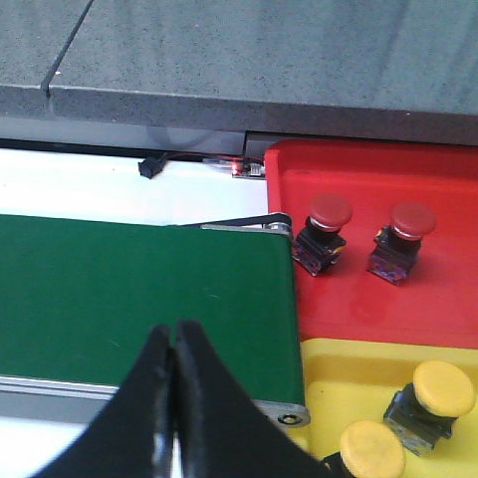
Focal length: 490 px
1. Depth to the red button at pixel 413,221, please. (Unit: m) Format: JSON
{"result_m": 0.416}
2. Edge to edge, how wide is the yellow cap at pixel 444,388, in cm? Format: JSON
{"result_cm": 3.7}
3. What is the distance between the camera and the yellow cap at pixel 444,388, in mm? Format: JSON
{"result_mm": 317}
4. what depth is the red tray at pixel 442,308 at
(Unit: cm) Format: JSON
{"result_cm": 44.6}
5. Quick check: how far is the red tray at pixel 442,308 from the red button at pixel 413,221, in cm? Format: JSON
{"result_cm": 9.3}
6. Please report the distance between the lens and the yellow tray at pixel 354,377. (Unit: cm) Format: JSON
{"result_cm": 39.5}
